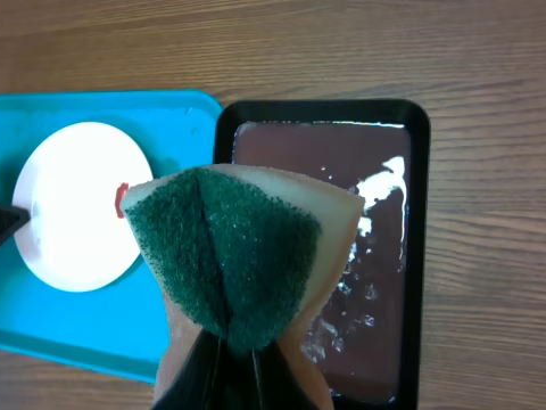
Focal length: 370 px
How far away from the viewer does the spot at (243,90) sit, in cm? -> approx. 39.1 cm
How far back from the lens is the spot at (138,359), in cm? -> approx. 37.2 cm
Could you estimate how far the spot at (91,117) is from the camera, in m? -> approx. 0.417 m
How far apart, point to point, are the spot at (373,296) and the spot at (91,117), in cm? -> approx. 36.4 cm
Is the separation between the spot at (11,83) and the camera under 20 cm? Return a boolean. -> false
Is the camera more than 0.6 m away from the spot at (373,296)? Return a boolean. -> false
